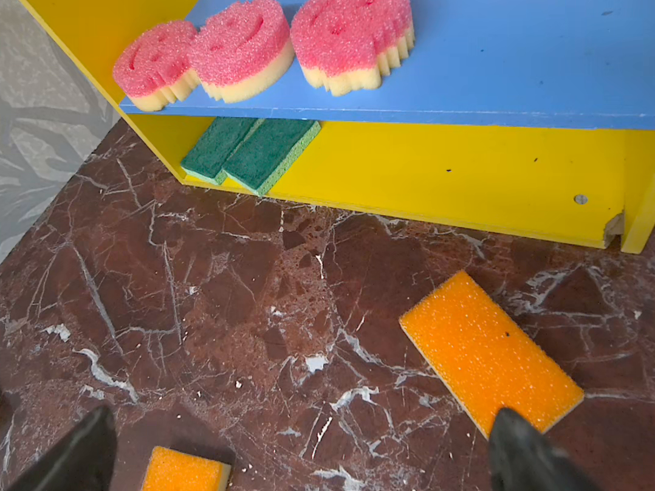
Splitting the photo down the middle, which half would be wrong to throw away if the orange-topped foam sponge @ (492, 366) is needed, left or right?
Answer: right
Should someone push the orange-topped foam sponge leftward, as the camera sees it, to bring it within the gripper's reach?
Answer: yes
